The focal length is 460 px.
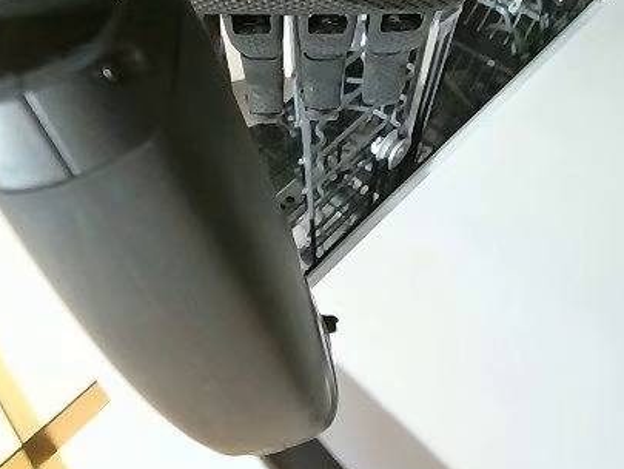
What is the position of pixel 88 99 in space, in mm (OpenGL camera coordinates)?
(-24, 14, -48)

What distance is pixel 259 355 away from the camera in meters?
0.077

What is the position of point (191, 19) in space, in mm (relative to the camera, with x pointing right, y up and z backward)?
(-16, 28, -58)

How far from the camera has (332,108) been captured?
0.565 ft

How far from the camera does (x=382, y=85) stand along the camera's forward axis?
0.160 metres

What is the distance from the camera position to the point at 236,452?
9.9 cm

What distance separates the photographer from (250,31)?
12.5 centimetres

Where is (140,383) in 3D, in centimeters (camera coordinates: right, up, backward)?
(-2.8, -2.4, -7.5)

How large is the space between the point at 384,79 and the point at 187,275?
11.9 centimetres

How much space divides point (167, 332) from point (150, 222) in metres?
0.019

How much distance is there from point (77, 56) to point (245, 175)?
0.088ft

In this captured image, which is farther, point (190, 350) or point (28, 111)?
point (190, 350)

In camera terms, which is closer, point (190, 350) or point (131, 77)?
point (131, 77)

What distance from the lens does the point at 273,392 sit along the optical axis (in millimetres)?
84

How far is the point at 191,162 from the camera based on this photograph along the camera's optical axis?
5.7 cm

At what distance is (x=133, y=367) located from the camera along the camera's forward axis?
72 millimetres

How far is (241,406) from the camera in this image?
83 millimetres

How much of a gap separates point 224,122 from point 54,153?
2.2cm

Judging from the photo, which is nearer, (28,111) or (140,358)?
(28,111)

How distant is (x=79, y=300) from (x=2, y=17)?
36 mm

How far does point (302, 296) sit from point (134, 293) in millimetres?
33
